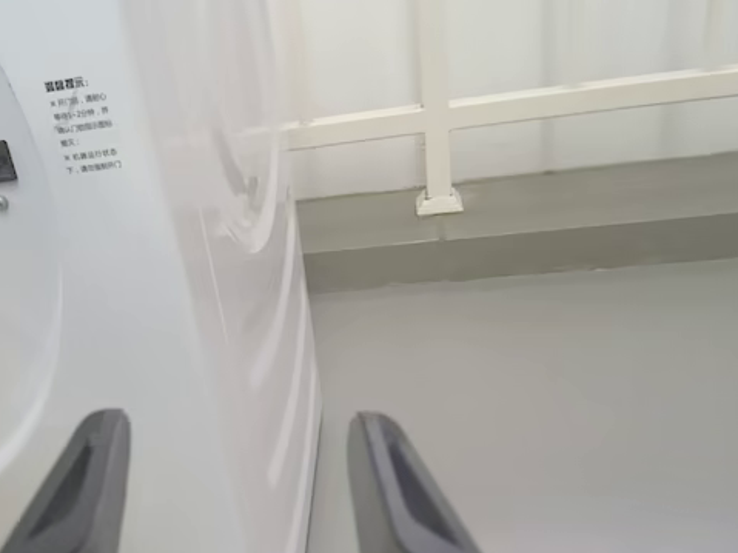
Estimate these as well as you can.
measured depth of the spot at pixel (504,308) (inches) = 46.1
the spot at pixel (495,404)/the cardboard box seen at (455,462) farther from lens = not in the image
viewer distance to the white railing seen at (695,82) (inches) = 50.7
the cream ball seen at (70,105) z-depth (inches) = not in frame
